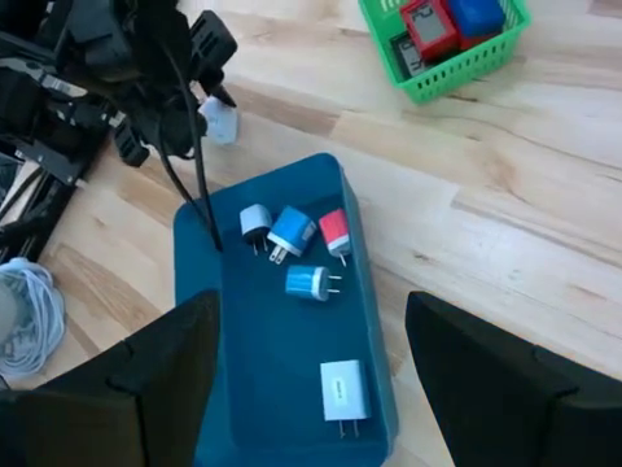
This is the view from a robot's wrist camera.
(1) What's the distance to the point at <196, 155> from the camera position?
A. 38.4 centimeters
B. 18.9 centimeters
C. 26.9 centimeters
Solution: A
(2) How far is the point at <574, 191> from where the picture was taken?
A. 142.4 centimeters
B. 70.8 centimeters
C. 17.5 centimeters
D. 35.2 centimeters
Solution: D
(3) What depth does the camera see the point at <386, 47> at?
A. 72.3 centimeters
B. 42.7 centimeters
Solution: B
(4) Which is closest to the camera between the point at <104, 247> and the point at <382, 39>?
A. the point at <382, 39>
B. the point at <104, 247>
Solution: A
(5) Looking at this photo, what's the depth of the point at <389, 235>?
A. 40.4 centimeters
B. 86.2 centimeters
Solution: A
